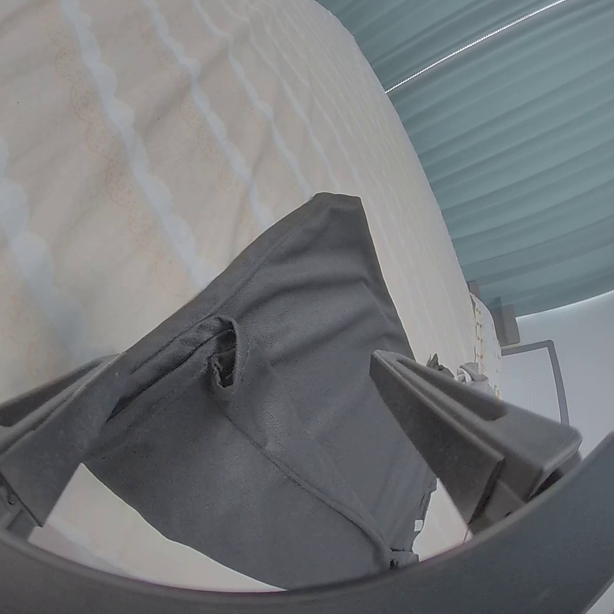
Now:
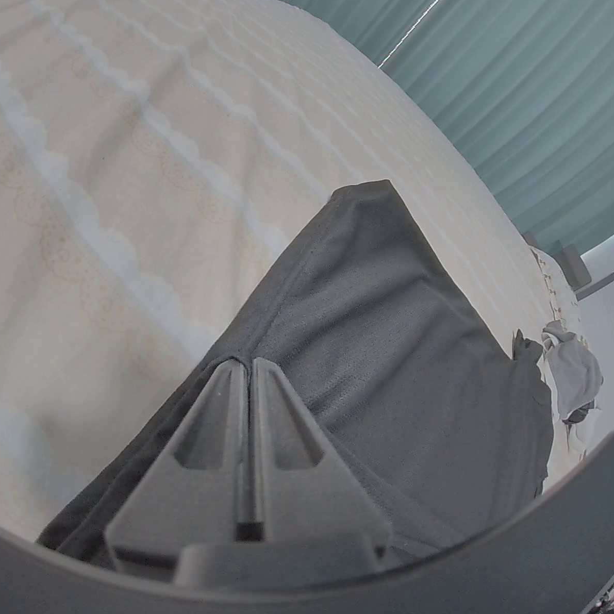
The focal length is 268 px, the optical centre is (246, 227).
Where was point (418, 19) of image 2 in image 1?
[437, 61]
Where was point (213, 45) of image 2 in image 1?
[252, 38]
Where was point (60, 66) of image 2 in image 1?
[129, 23]
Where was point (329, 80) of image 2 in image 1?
[338, 95]
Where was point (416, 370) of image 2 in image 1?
[343, 344]
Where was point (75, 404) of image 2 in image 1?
[112, 296]
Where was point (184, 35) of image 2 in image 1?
[231, 21]
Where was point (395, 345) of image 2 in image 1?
[331, 318]
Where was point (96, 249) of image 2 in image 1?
[144, 188]
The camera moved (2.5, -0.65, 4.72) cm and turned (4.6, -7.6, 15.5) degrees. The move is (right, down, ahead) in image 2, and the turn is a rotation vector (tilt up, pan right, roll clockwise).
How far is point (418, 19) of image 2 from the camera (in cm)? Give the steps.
Same point in image 1: (437, 61)
Lens distortion: too large to triangulate
Estimated depth ≈ 100.1 cm
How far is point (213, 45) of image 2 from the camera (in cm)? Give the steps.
Same point in image 1: (252, 38)
Lens distortion: too large to triangulate
Estimated depth ≈ 27.0 cm
